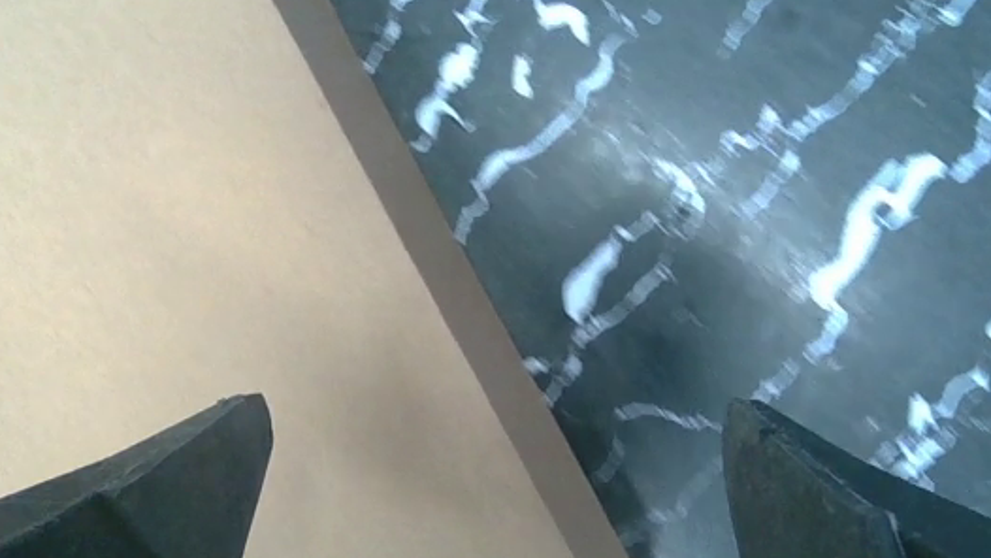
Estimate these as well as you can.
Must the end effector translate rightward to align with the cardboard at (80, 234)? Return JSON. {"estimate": false}
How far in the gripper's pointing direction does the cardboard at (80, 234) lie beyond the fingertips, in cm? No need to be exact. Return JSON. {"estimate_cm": 6}
